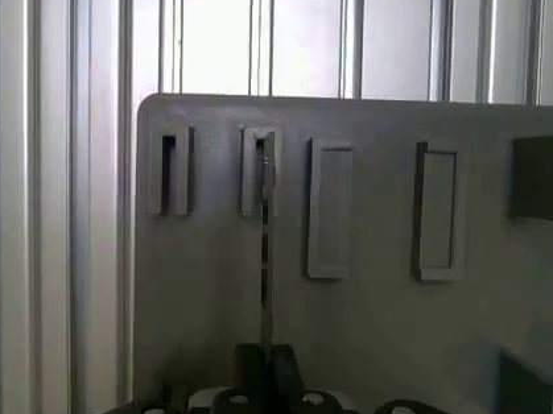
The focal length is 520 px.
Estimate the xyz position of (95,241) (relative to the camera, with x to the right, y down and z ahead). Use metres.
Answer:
(-0.080, 0.016, 0.224)

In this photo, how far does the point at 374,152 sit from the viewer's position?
0.745 feet

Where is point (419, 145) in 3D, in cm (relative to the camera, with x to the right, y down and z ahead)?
(6.0, -2.6, 22.7)

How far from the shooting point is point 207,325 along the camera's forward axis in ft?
0.736

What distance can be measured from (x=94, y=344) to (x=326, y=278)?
10.7cm

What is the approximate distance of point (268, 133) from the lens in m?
0.200

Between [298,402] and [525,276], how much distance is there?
0.539ft

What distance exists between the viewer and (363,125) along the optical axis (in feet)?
0.742

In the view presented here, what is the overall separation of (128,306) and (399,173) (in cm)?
13.2

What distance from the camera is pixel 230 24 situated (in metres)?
0.226

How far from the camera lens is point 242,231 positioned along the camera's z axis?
0.223 metres

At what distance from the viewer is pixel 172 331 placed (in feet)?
0.731

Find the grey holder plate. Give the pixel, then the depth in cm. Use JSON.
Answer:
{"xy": [372, 327], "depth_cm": 23.2}

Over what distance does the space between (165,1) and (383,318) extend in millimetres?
169

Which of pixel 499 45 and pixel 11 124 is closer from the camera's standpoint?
pixel 11 124

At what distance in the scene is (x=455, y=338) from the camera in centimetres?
23.6

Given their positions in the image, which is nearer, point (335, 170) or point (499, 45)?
point (335, 170)
